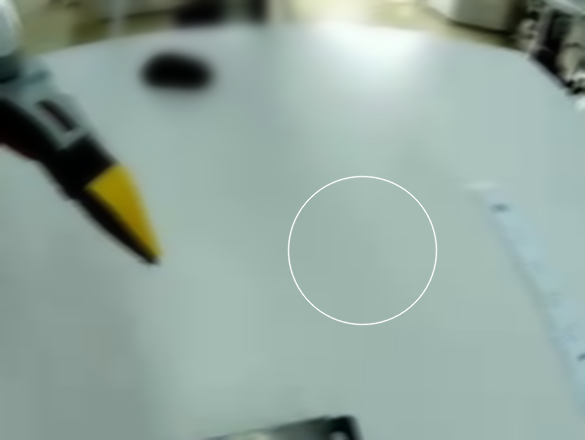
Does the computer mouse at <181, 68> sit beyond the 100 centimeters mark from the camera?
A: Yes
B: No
B
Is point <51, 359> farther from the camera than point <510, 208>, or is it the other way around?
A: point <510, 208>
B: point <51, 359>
A
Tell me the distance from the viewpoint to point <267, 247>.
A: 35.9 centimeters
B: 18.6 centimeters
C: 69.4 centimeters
A
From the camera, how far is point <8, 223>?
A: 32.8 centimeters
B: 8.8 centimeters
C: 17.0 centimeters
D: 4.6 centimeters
A
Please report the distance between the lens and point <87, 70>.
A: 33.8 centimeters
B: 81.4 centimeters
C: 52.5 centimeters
C
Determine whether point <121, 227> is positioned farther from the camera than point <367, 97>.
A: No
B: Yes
A
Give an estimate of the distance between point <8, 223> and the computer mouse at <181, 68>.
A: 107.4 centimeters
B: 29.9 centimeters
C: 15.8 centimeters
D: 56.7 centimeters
B
